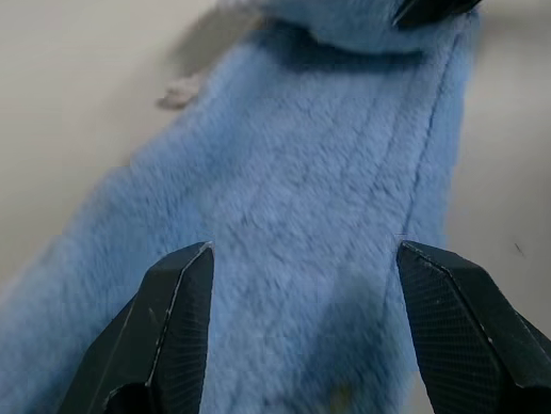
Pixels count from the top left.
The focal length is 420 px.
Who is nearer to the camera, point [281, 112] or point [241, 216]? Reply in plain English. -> Comparing how far point [281, 112] and point [241, 216] are from the camera, the nearer is point [241, 216].
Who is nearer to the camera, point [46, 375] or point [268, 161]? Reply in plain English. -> Comparing how far point [46, 375] and point [268, 161] are from the camera, the nearer is point [46, 375].
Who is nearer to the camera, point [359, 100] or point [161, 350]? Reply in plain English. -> Comparing how far point [359, 100] and point [161, 350] are from the camera, the nearer is point [161, 350].
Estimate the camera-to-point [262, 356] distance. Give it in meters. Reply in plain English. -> The depth of point [262, 356] is 0.10 m.
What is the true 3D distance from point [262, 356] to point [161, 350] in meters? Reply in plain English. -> Point [161, 350] lies at a distance from point [262, 356] of about 0.04 m.
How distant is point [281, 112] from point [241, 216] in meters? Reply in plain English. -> Measured point to point, point [241, 216] and point [281, 112] are 0.05 m apart.
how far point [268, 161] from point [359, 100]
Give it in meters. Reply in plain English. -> From point [268, 161] to point [359, 100] it is 0.05 m.
